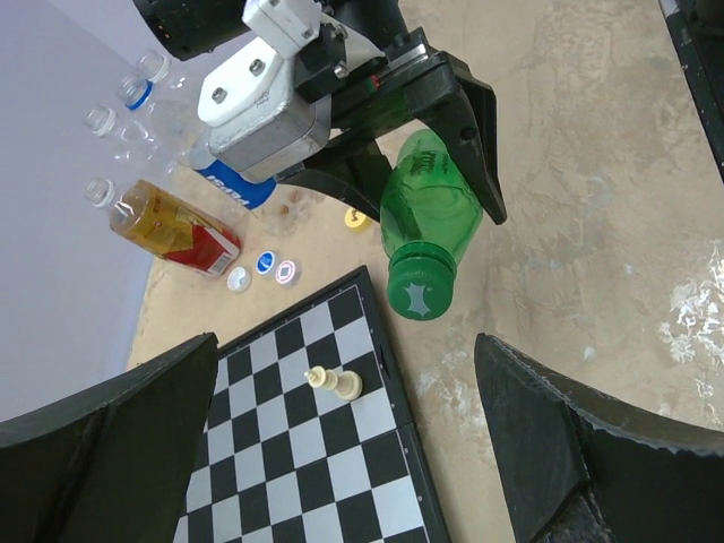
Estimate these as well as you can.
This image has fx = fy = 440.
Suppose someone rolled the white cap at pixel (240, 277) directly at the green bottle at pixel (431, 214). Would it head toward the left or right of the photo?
right
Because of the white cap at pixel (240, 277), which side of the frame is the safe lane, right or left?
right
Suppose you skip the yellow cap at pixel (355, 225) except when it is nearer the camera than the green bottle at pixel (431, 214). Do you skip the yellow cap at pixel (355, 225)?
yes
